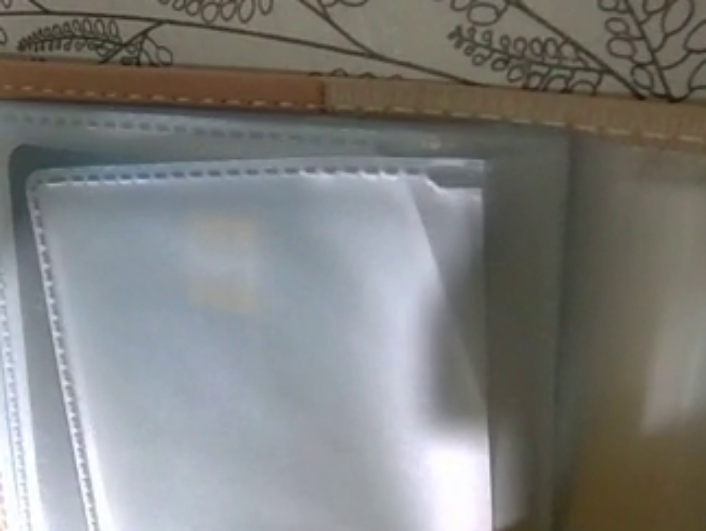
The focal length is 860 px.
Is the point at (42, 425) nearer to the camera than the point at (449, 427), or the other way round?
The point at (449, 427) is closer to the camera.
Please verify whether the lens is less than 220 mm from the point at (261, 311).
Yes
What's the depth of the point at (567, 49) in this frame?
The camera is 82 mm from the point at (567, 49).
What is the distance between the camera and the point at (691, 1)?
Around 77 mm.
